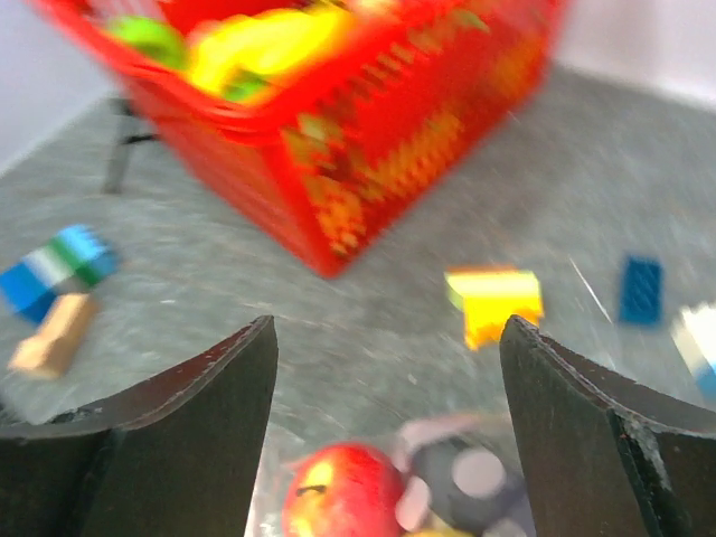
How much farther from the camera is the spot at pixel (30, 219) than the spot at pixel (393, 500), in cm?

around 36 cm

Looking at this photo, is the spot at pixel (29, 144) farther from the camera than the spot at pixel (467, 167)? Answer yes or no.

yes

How far away from the viewer does the spot at pixel (304, 171) sit, in cm?

around 35 cm

How far is the spot at pixel (417, 199) from me, looking through this camera, in cm?

around 52 cm

What distance is the spot at pixel (17, 283) from the camera at, in cm?

around 52 cm

